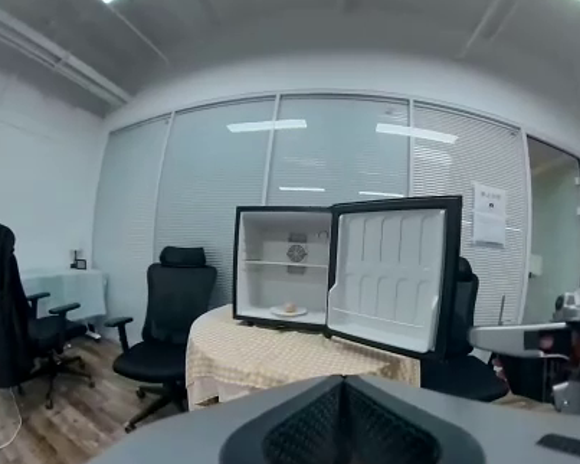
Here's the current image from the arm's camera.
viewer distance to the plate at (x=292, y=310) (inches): 33.7
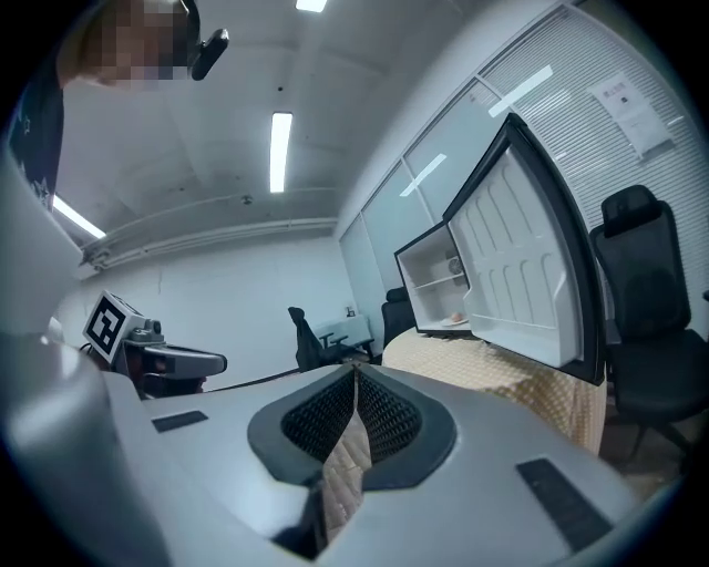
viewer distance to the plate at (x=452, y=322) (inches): 26.9
